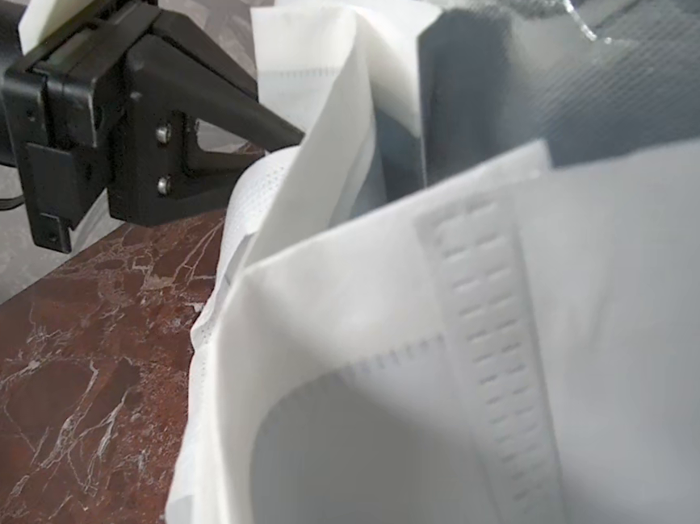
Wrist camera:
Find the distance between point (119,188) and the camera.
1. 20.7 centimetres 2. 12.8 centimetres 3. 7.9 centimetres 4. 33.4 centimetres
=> 1
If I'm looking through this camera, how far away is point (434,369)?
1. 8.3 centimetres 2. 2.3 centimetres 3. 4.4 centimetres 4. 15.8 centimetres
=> 1
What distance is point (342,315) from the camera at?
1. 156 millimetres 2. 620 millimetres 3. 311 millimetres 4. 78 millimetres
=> 4
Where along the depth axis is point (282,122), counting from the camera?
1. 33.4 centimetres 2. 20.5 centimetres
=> 2
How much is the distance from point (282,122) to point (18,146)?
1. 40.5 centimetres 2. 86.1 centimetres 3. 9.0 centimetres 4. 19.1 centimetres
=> 3
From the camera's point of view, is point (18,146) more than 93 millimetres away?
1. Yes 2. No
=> 1
